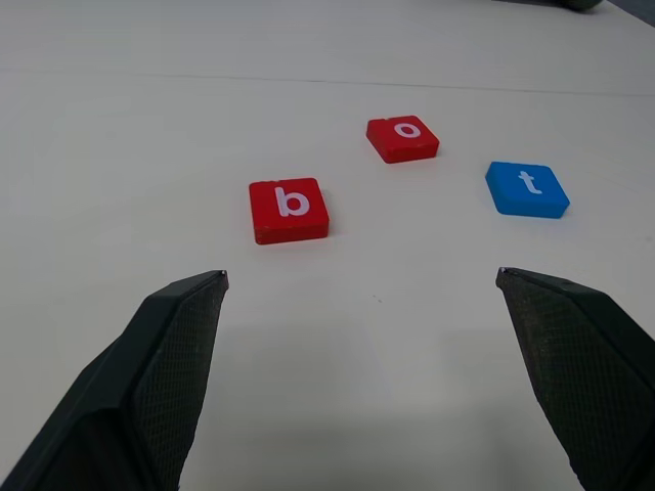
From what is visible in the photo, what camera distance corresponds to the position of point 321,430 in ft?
0.390

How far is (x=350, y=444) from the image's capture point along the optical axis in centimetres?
11.8

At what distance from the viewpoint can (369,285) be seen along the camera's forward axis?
6.55 inches

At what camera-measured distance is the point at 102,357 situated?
0.208ft

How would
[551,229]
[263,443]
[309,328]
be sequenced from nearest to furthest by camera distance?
1. [263,443]
2. [309,328]
3. [551,229]

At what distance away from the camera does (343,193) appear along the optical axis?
210mm

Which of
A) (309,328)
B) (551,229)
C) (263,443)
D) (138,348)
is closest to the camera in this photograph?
(138,348)

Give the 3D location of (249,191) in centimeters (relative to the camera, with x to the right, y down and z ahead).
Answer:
(-3.5, -2.4, 19.0)

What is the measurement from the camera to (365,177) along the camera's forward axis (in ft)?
0.733

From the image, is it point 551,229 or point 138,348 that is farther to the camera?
point 551,229

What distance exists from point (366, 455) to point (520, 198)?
15.2 cm

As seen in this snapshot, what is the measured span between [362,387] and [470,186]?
5.53 inches

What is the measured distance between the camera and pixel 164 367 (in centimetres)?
6.6

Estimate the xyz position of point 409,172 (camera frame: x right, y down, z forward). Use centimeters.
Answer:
(4.9, -4.1, 23.1)

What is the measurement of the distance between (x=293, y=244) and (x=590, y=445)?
0.428 feet

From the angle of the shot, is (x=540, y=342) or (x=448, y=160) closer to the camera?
(x=540, y=342)

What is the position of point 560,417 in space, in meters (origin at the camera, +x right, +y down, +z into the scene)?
(0.046, 0.033, 0.077)

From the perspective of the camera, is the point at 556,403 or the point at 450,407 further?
the point at 450,407

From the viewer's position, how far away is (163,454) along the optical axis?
0.216 ft

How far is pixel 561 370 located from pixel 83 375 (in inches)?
3.30

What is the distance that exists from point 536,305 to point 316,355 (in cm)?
7.4

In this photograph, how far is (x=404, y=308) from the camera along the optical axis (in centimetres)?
15.8
